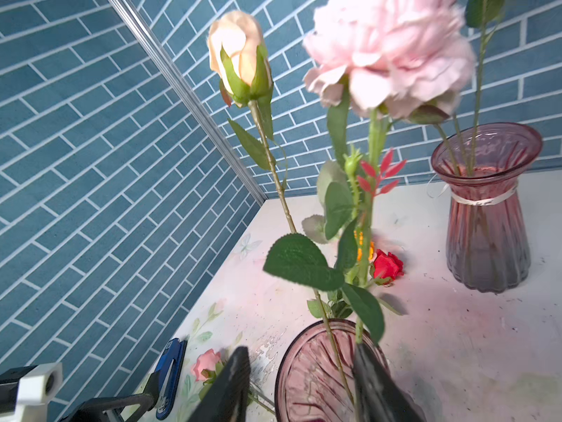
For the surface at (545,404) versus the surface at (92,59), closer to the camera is the surface at (545,404).
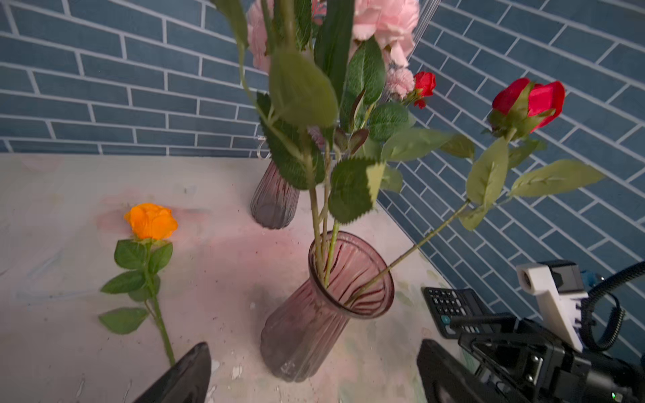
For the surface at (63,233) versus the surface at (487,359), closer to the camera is the surface at (487,359).
